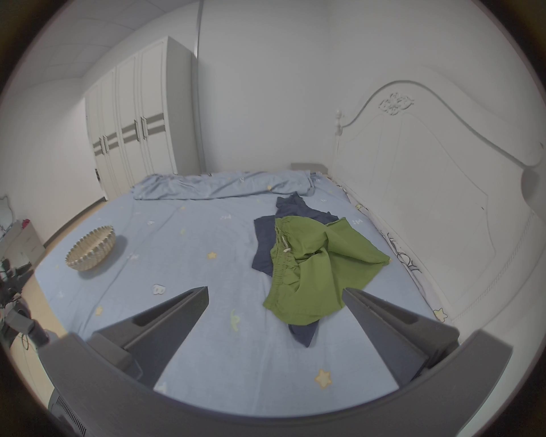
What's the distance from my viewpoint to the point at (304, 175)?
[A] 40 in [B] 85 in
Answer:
A
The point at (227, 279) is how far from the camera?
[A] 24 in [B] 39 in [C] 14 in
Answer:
C
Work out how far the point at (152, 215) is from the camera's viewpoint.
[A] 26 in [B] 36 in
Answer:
A
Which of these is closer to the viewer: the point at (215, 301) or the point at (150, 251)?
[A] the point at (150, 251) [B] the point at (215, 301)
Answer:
B
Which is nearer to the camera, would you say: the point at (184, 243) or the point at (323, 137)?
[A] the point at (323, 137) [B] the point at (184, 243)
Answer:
B
